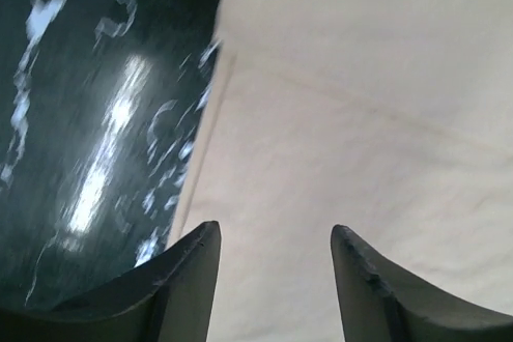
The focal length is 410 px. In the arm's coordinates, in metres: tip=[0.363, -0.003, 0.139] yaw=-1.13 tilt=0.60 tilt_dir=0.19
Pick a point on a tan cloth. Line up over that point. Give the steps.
Tan cloth: pixel (410, 96)
Spot straight below the gripper: (246, 154)
Offset right in the image ≈ 0.114 m
Offset up in the image ≈ 0.038 m
Image right, in the arm's axes = (cos(yaw), sin(yaw)) = (cos(-1.13), sin(-1.13)) = (0.427, -0.904)
Image up, in the arm's axes = (-sin(yaw), cos(yaw)) = (0.904, 0.427)
Move = offset right × image right + offset up × image up = 0.114 × (0.427, -0.904) + 0.038 × (0.904, 0.427) = (0.083, -0.087) m
Target = tip + move = (0.363, -0.003) + (0.083, -0.087) = (0.446, -0.090) m
Distance to move = √(0.083² + (-0.087)²) = 0.120 m
Lined up before the move (within 0.02 m)? 0.120 ≥ 0.02, so no
